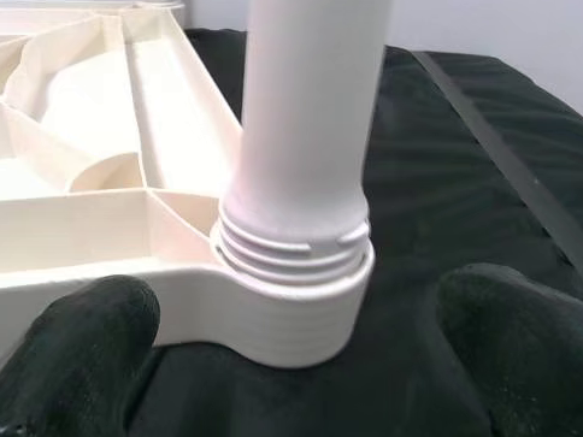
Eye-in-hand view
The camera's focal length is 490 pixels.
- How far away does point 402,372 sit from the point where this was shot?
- 17.2 cm.
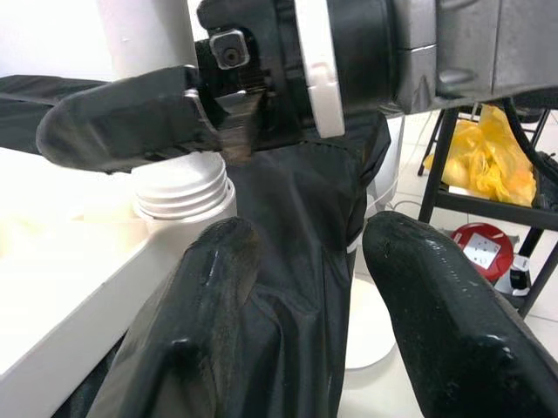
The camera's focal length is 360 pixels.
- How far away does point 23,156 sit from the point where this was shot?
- 20.3 cm.
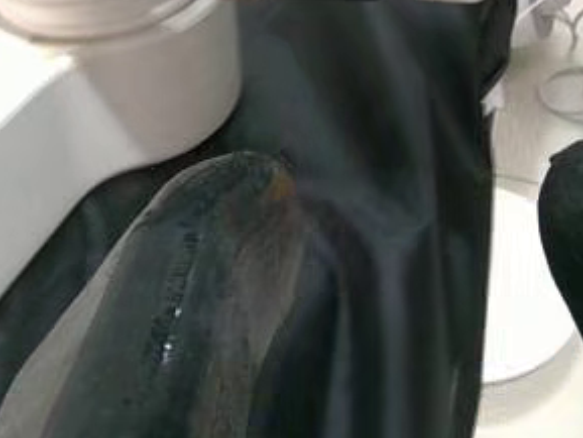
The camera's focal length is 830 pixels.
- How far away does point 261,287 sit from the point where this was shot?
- 8.4 cm.
